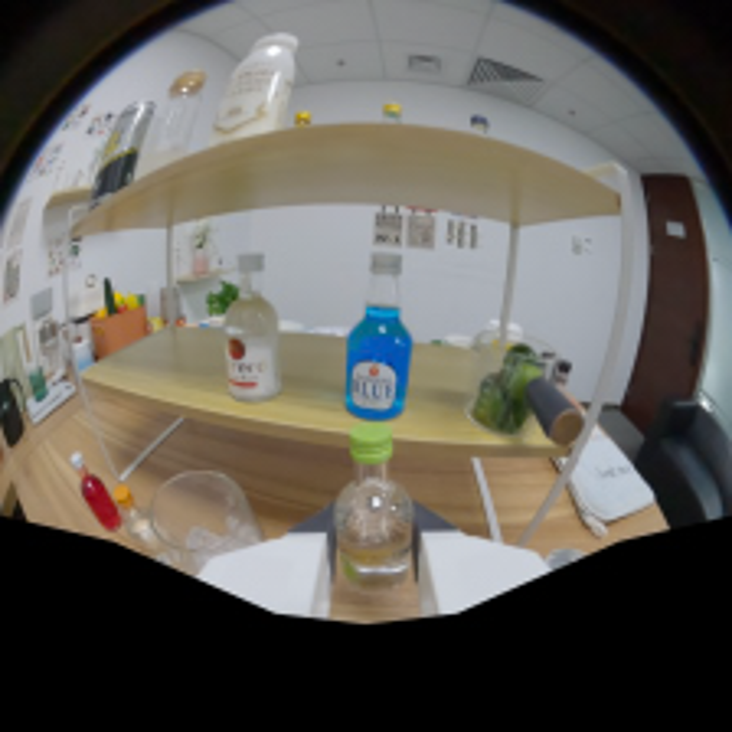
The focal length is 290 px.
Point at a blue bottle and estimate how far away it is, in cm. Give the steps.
Pixel: (380, 348)
Edges: (351, 338), (410, 338)
Size in the image = 410 - 351 = 59 px
Actual size ≈ 3.4 cm
Distance from the camera = focal length · actual size / size in the image = 290 · 3.4 / 59 = 16.7 cm
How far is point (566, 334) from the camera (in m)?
1.836
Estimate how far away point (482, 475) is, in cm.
33.6
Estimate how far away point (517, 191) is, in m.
0.146
